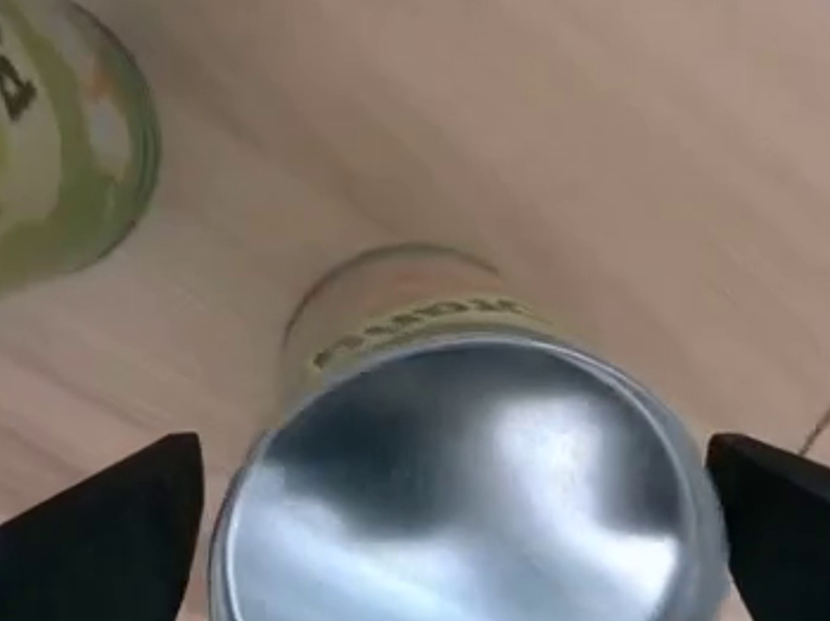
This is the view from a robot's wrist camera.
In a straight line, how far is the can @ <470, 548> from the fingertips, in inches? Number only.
0.5
